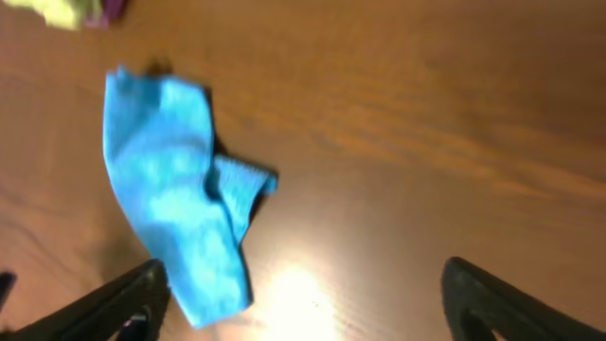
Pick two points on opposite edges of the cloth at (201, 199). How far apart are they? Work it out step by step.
Actual span: about 25.5 cm
Endpoints: (123, 69), (244, 270)
Span in pixels = sqrt((244 - 123)^2 + (270 - 69)^2) = 235 px
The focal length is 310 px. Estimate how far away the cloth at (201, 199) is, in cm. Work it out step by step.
Distance = focal length * actual span / span in pixels = 310 * 25.5 / 235 = 33.6 cm
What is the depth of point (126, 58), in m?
0.412
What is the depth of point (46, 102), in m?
0.471
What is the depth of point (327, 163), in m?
0.298
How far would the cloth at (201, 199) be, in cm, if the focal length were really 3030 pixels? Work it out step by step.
Distance = focal length * actual span / span in pixels = 3030 * 25.5 / 235 = 328.8 cm
